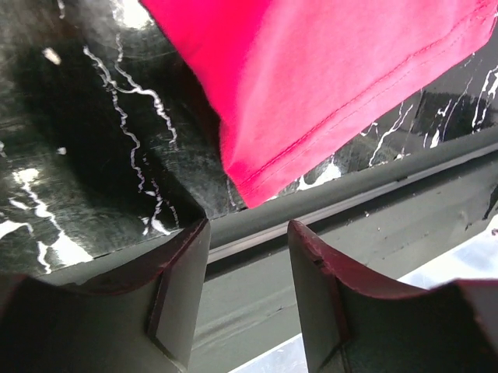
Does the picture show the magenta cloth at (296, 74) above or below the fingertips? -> Above
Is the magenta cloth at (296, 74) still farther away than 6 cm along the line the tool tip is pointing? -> No
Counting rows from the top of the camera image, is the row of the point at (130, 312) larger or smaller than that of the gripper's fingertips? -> Larger
